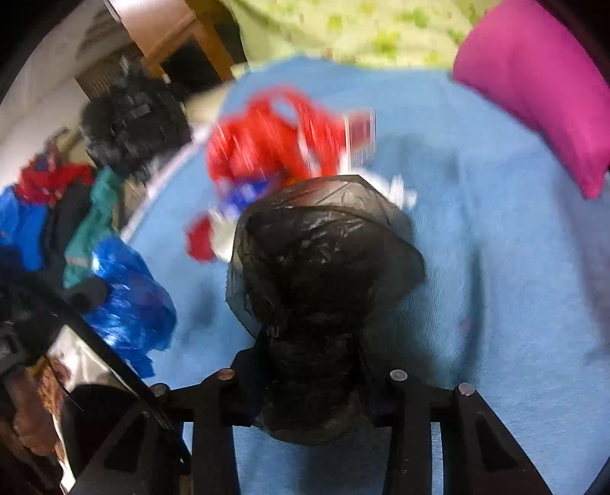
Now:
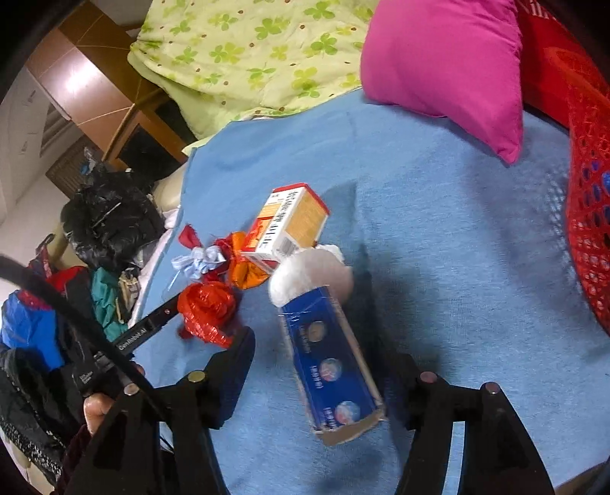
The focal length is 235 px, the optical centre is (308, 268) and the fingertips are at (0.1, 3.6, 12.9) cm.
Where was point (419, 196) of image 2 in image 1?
[514, 188]
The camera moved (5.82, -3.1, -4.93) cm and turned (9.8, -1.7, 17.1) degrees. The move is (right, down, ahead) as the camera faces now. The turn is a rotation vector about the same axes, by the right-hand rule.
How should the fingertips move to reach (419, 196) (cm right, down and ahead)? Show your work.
In image 1: (514, 188)
Lens distortion: too large to triangulate
Depth ≈ 19.5 cm
Right of the camera ≈ 10.4 cm
Down from the camera ≈ -6.8 cm
Offset = (right, down, depth) - fingertips = (10.4, -6.8, 19.5) - (0.1, 3.6, 12.9) = (10.3, -10.4, 6.6) cm
Between the fingers? no
